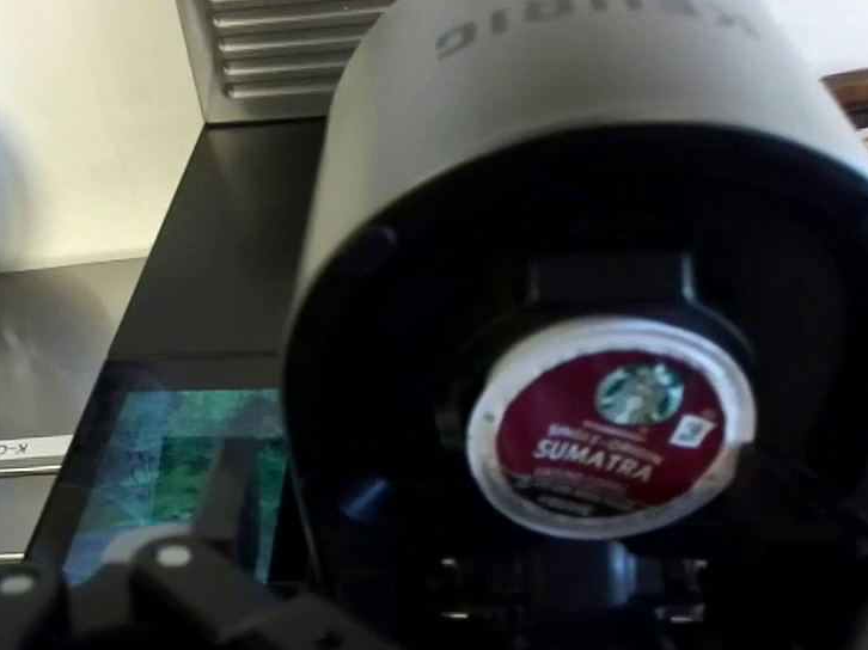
Before I pick it up, is the pod at (619, 430) wider than 11 cm? Write 1 for yes and 0 for no. 0
How far into the scene is the coffee maker at (572, 83), counting from the camera? I need it in centimetres. Number only. 13.8
